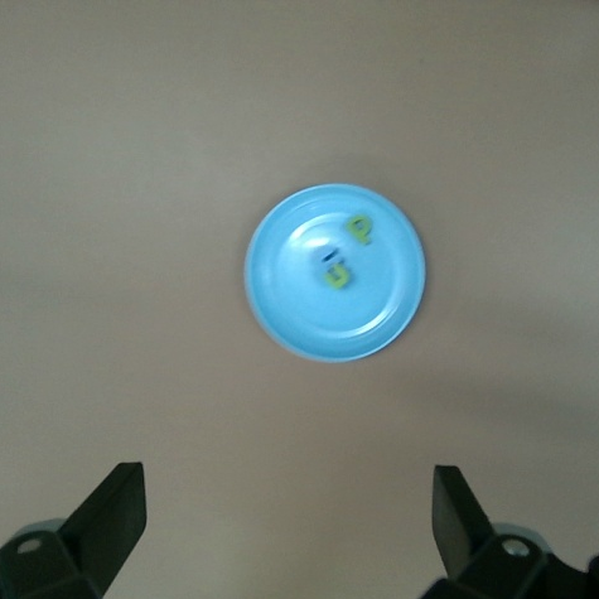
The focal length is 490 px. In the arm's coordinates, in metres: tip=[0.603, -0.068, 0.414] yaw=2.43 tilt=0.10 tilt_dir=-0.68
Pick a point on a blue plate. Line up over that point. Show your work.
Blue plate: pixel (336, 257)
Where the gripper would land: (345, 328)
Offset right in the image: about -0.009 m
Offset up in the image: about 0.083 m
Image right, in the arm's axes = (cos(yaw), sin(yaw)) = (cos(2.43), sin(2.43)) = (-0.757, 0.653)
Image up, in the arm's axes = (-sin(yaw), cos(yaw)) = (-0.653, -0.757)
Move = offset right * image right + offset up * image up = -0.009 * (-0.757, 0.653) + 0.083 * (-0.653, -0.757) = (-0.047, -0.069) m
New position = tip + move = (0.603, -0.068) + (-0.047, -0.069) = (0.556, -0.137) m
Distance to move = sqrt((-0.047)^2 + (-0.069)^2) = 0.083 m
Lined up to begin with (within 0.02 m)? 0.083 >= 0.02, so no
